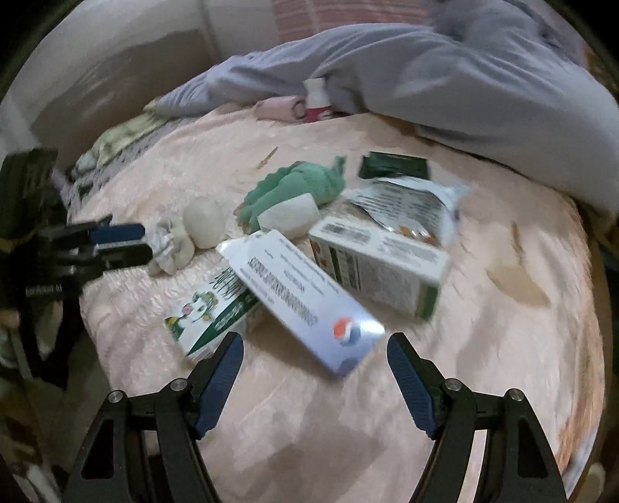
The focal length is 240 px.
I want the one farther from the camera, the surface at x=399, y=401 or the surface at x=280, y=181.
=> the surface at x=280, y=181
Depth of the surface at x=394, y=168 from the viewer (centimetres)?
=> 24.5 centimeters
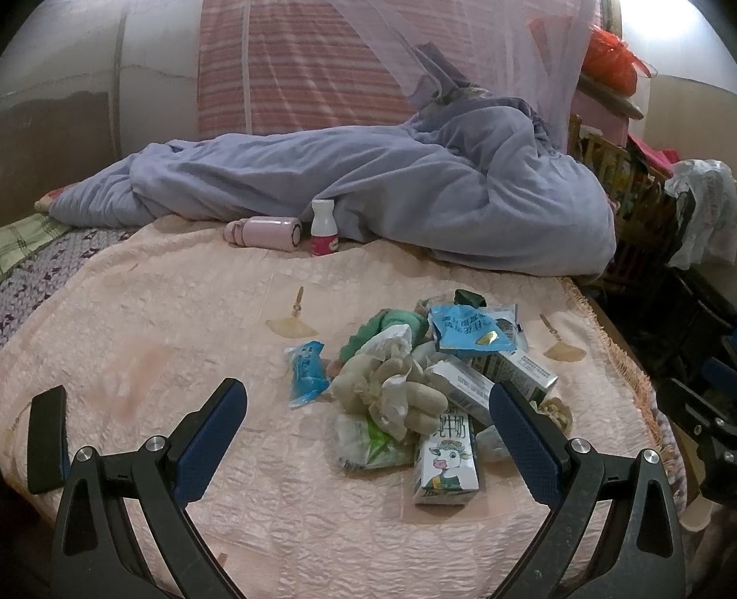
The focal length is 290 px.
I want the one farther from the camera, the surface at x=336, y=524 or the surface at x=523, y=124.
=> the surface at x=523, y=124
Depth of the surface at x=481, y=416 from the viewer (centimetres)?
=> 23.8 centimeters
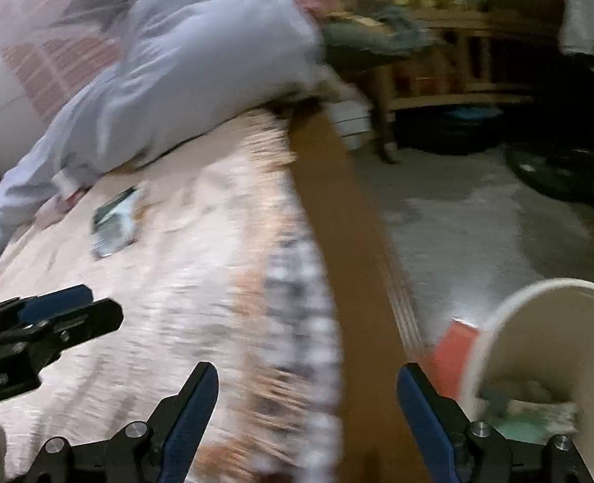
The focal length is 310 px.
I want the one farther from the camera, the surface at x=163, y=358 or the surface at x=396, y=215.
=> the surface at x=396, y=215
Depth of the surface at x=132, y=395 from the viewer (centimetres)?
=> 17.1 centimeters
